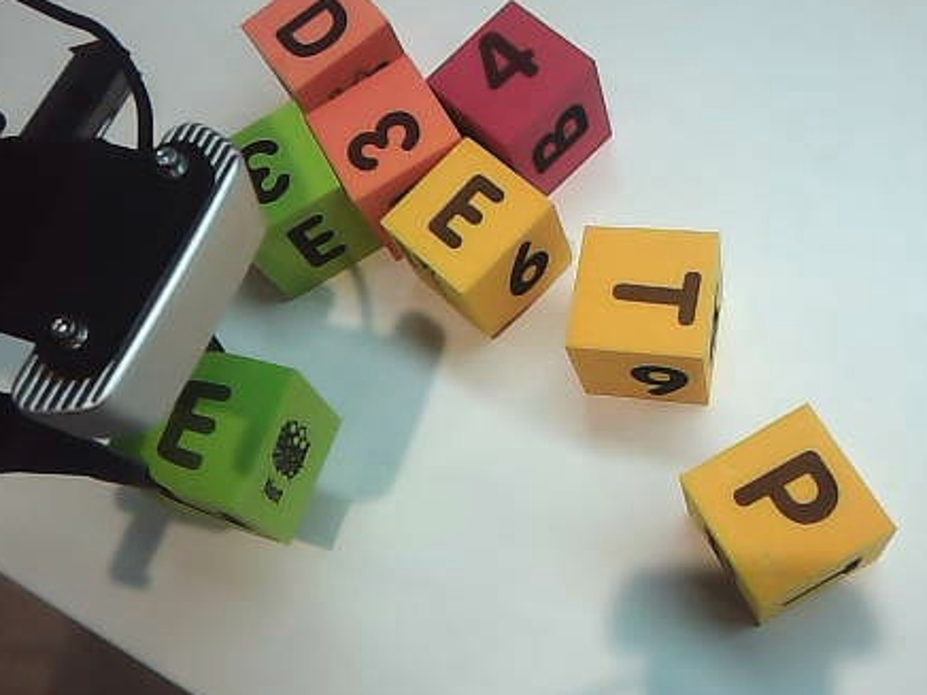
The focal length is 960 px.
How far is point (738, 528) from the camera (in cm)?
31.5
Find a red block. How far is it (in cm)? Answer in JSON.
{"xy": [519, 86], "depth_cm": 38.8}
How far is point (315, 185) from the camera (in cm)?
39.2
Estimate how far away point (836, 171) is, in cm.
40.5
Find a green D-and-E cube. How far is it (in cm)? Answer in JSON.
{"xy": [315, 234], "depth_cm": 40.7}
